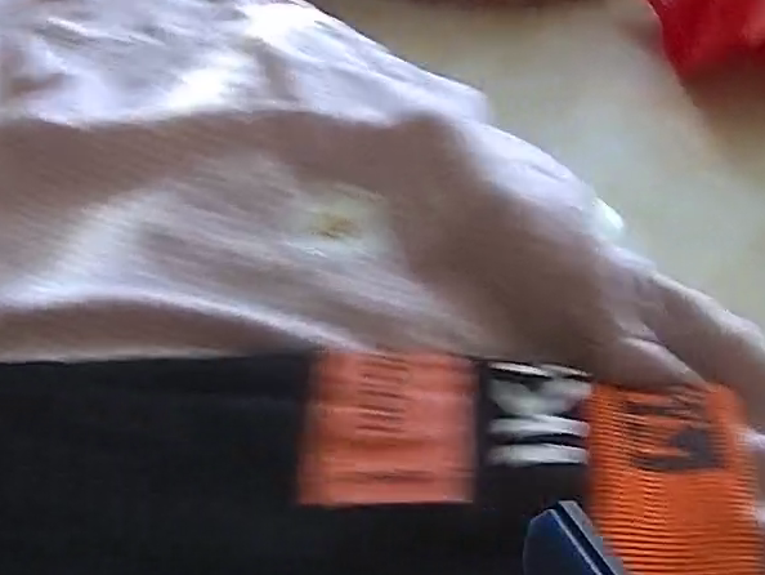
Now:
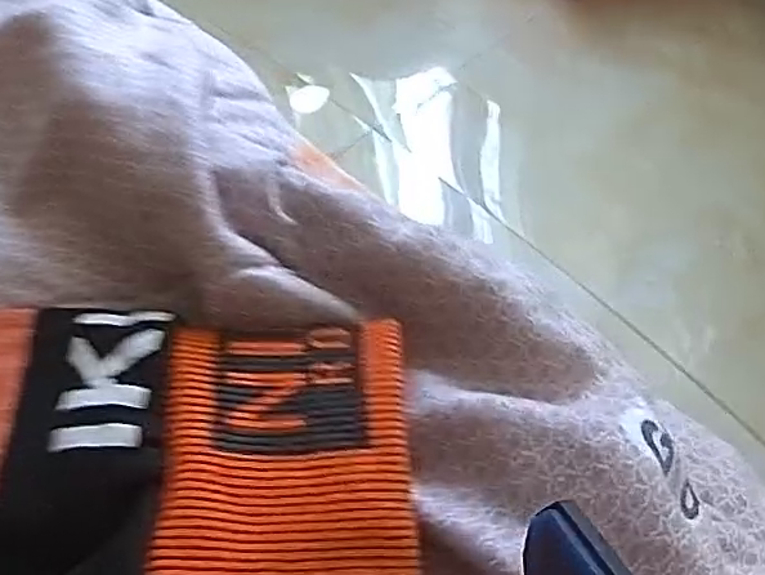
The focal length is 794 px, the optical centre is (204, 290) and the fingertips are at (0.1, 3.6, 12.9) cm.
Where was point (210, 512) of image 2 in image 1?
[626, 515]
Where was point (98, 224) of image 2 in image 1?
[500, 295]
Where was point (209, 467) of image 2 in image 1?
[621, 483]
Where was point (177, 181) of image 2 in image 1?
[579, 268]
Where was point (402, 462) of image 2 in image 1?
[750, 485]
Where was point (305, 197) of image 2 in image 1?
[662, 290]
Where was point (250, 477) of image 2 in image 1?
[652, 491]
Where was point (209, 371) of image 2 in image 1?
[612, 413]
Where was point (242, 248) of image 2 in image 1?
[623, 324]
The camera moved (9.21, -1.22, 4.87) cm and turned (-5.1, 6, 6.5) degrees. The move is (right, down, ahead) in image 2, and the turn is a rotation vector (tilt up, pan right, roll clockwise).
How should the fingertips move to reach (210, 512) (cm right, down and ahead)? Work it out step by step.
Same point in image 1: (626, 515)
Lens distortion: too large to triangulate
Depth ≈ 14.0 cm
Right of the camera = (x - centre x) · depth / focal length = (210 - 204) · 14.0 / 794 = 0.1 cm
Down from the camera = (y - centre y) · depth / focal length = (512 - 290) · 14.0 / 794 = 3.9 cm
Offset = (right, down, depth) - fingertips = (0.1, 3.9, 14.0) - (0.1, 3.6, 12.9) = (0.0, 0.3, 1.1) cm
Between the fingers? maybe
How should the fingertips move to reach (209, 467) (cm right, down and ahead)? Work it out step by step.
Same point in image 1: (621, 483)
Lens distortion: too large to triangulate
Depth ≈ 14.5 cm
Right of the camera = (x - centre x) · depth / focal length = (209 - 204) · 14.5 / 794 = 0.1 cm
Down from the camera = (y - centre y) · depth / focal length = (467 - 290) · 14.5 / 794 = 3.2 cm
Offset = (right, down, depth) - fingertips = (0.1, 3.2, 14.5) - (0.1, 3.6, 12.9) = (0.0, -0.4, 1.6) cm
Between the fingers? no
